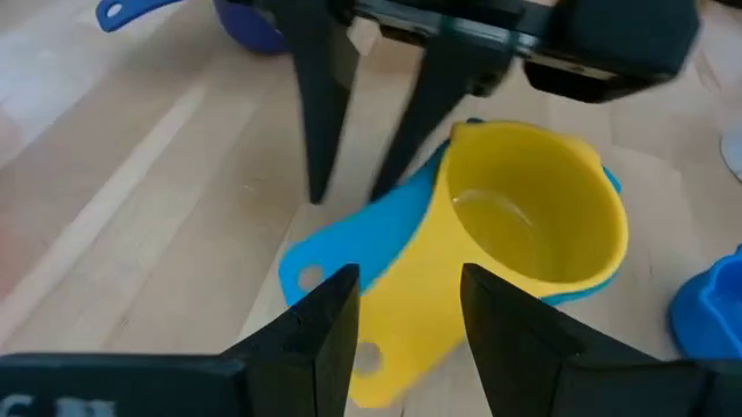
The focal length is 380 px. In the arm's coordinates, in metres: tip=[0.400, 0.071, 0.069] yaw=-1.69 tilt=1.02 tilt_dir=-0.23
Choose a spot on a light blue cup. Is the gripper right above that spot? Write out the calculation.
Light blue cup: at (361, 236)
Going straight down, the gripper lands at: (394, 305)
Offset right in the picture: about -0.012 m
Offset up in the picture: about 0.026 m
Picture right, in the arm's axes = (cos(yaw), sin(yaw)) = (cos(-1.69), sin(-1.69)) = (-0.119, -0.993)
Picture up, in the arm's axes = (-sin(yaw), cos(yaw)) = (0.993, -0.119)
Move = offset right * picture right + offset up * picture up = -0.012 * (-0.119, -0.993) + 0.026 * (0.993, -0.119) = (0.027, 0.009) m
New position = tip + move = (0.400, 0.071) + (0.027, 0.009) = (0.427, 0.080) m
Distance to move = sqrt(0.027^2 + 0.009^2) = 0.028 m
Lined up (within 0.02 m)? 0.028 >= 0.02, so no
